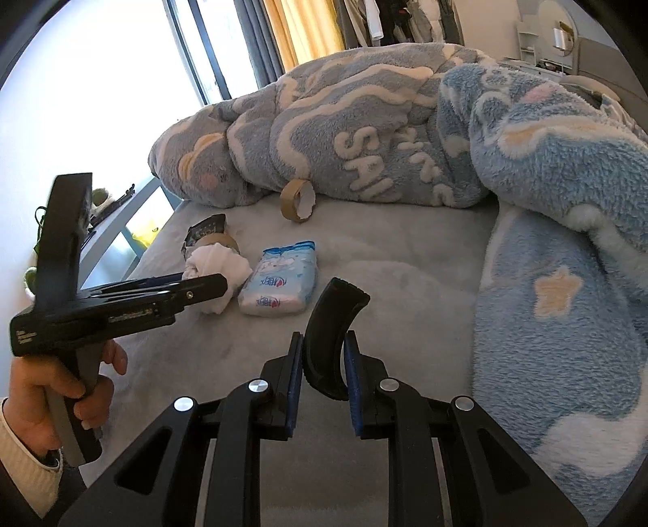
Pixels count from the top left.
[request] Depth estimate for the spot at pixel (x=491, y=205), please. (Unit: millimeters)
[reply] The depth is 231 mm.
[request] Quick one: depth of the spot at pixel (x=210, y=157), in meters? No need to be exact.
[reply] Close to 0.28 m.
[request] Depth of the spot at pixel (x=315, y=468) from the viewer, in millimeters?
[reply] 106 mm.
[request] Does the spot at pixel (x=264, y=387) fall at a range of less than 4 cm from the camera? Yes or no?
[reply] No
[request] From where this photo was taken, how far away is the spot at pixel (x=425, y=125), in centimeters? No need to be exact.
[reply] 26 cm from the camera.
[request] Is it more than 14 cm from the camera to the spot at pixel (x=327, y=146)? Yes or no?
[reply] Yes
